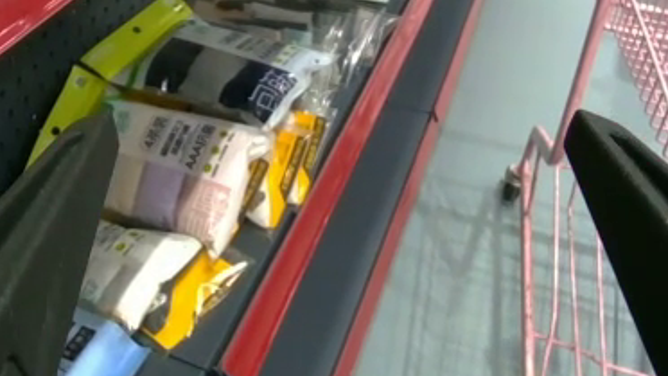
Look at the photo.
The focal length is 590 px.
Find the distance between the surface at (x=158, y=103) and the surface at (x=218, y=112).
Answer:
3.0 in
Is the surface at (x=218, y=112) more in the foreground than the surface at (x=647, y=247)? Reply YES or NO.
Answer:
NO
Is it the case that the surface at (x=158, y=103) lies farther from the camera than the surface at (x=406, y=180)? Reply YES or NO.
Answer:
NO
